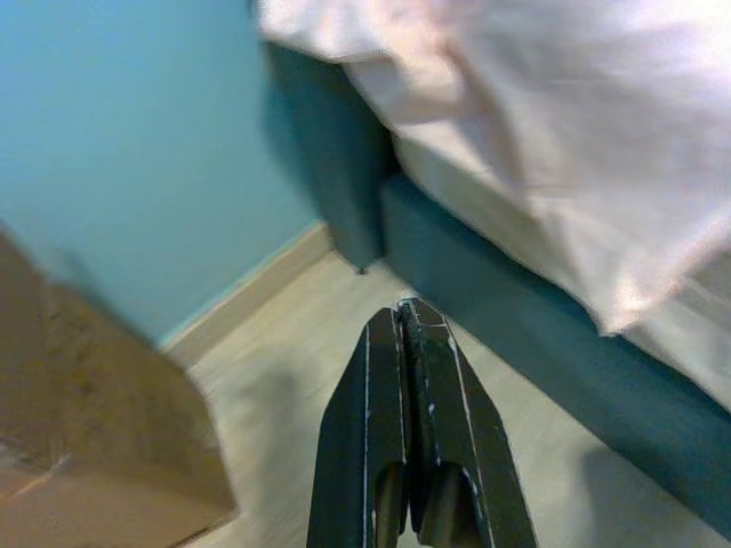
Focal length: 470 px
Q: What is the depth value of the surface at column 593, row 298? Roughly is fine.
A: 0.25 meters.
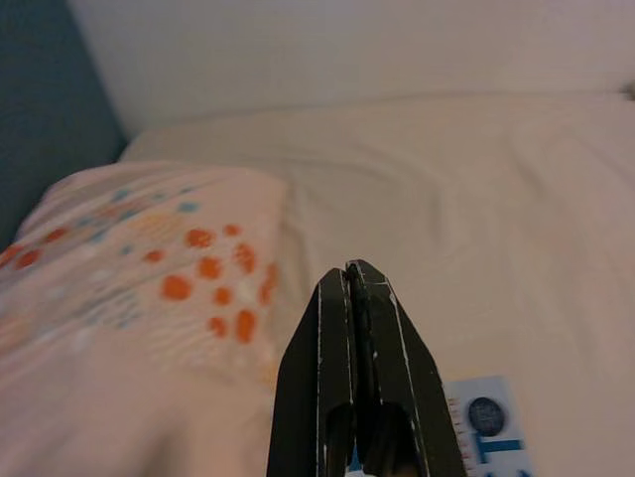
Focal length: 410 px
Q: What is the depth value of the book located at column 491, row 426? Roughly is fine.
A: 0.39 meters.
